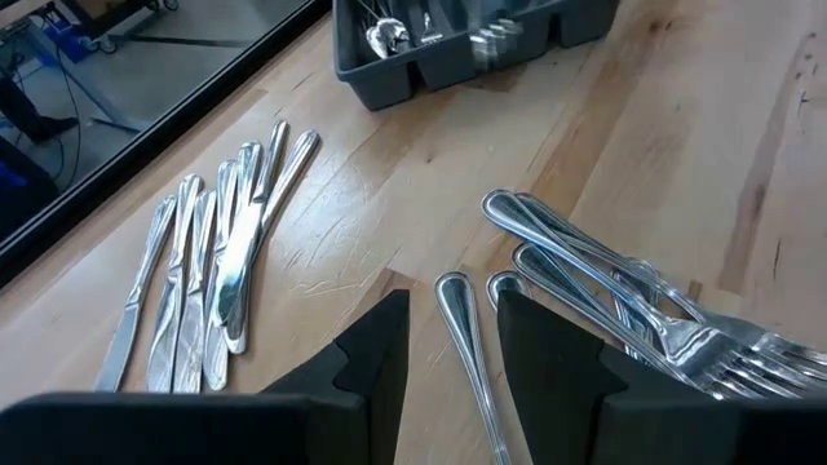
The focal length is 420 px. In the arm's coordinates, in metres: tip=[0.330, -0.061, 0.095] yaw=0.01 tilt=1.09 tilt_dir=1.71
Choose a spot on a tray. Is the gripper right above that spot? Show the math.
Tray: at (389, 31)
Where the gripper would land: (495, 427)
Offset right in the picture ≈ -0.053 m
Offset up in the picture ≈ 0.358 m
Picture right, in the arm's axes = (cos(yaw), sin(yaw)) = (cos(0.01), sin(0.01)) = (1.000, 0.010)
Picture up, in the arm's axes = (-sin(yaw), cos(yaw)) = (-0.010, 1.000)
Move = offset right · picture right + offset up · picture up = -0.053 · (1.000, 0.010) + 0.358 · (-0.010, 1.000) = (-0.057, 0.357) m
Target = tip + move = (0.330, -0.061) + (-0.057, 0.357) = (0.273, 0.296) m
Length of the move = √((-0.057)² + 0.357²) = 0.362 m
Lined up (within 0.02 m)? 0.362 ≥ 0.02, so no
